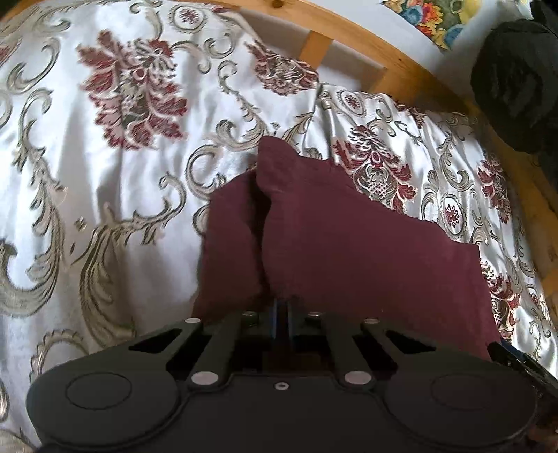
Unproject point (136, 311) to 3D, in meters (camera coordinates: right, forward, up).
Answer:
(-0.099, 0.152, -0.048)

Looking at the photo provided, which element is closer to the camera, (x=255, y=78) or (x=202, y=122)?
(x=202, y=122)

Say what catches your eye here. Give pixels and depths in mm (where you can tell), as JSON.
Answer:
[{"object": "maroon cloth", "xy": [348, 251]}, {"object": "bedspread", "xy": [87, 174], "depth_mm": 150}, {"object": "wooden rail", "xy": [400, 73], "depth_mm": 451}]

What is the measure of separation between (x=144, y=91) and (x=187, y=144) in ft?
0.274

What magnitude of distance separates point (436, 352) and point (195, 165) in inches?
9.90

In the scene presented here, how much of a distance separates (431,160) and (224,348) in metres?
0.482

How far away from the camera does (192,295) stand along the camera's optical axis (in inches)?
7.16

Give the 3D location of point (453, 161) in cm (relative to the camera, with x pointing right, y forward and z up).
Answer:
(34.5, 42.6, 15.8)

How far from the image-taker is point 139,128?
0.215 metres

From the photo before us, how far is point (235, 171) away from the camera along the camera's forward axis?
0.261m

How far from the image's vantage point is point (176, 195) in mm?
220

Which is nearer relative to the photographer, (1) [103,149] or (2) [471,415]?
(2) [471,415]

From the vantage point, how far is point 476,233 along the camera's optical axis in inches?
15.00

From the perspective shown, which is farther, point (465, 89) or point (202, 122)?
point (465, 89)

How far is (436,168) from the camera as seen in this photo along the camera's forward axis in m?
0.415

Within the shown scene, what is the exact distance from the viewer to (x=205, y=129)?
0.271m

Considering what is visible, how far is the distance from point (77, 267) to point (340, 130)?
36.1 centimetres

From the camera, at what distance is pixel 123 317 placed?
0.416 ft
